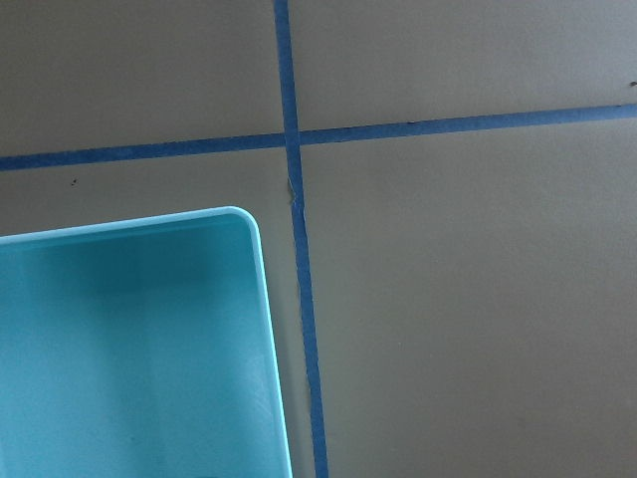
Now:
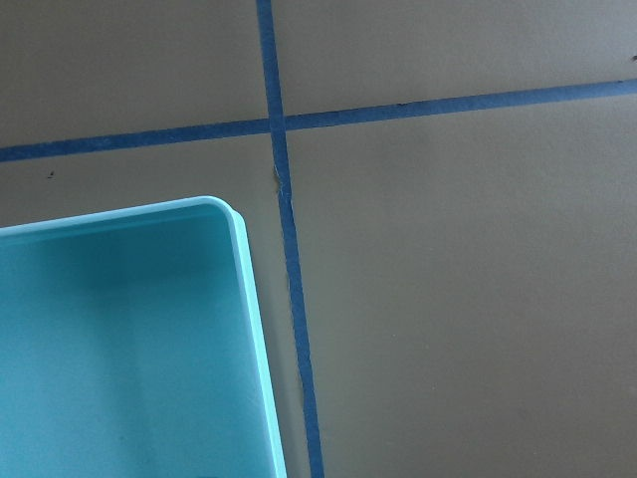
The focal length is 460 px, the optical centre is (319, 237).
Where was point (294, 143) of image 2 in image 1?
[307, 157]
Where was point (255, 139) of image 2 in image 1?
[270, 153]
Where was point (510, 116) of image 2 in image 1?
[513, 136]
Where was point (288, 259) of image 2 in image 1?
[299, 268]
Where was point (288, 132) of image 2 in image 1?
[302, 147]
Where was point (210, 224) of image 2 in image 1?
[230, 233]
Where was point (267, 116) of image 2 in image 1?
[282, 130]
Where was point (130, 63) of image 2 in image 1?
[154, 77]
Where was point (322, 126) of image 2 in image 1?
[335, 142]
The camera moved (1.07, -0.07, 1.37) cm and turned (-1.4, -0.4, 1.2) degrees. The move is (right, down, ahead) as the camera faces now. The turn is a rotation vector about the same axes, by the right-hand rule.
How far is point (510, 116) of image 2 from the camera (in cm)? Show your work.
In image 1: (513, 136)
Lens distortion: small
With the camera's turn undone = (513, 136) rotated by (1.4, 0.4, -1.2) degrees = (516, 120)
Shift in x = 516 − 510 = 6 px, too small to triangulate
Depth ≈ 33.3 cm
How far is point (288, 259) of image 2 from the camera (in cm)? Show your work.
In image 1: (299, 268)
Lens distortion: small
With the camera's turn undone = (299, 268) rotated by (1.4, 0.4, -1.2) degrees = (303, 257)
Shift in x = 303 − 288 = 15 px
Pixels from centre = 303 − 319 = -16 px
Depth = (focal length × move right − pixels from centre × move ahead) / shift = (460 × 1.07 − (-16) × 1.37) / 15 = (492.2 − (-21.92)) / 15 = 514.12 / 15 = 34.3 cm
